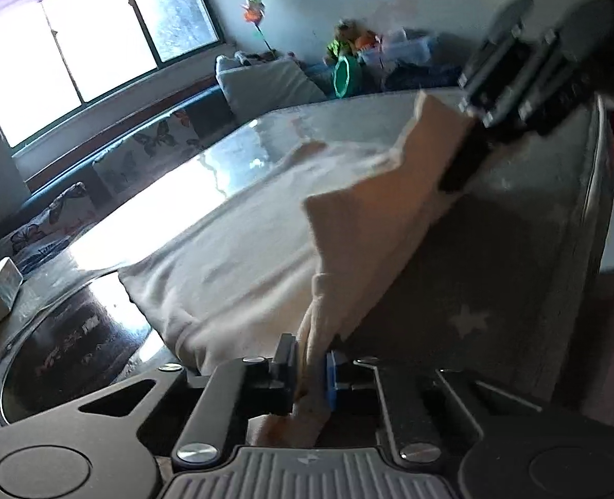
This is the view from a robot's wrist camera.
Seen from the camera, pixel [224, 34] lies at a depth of 294 cm.
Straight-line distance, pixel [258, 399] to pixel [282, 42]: 301 cm.
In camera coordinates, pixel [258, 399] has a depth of 10 cm.
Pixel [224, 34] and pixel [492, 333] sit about 348 cm from each other.
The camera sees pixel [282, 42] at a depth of 263 cm.
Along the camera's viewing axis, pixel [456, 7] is 167 cm out.
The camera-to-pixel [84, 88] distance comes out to 232 cm.
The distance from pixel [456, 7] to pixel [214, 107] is 153 cm.
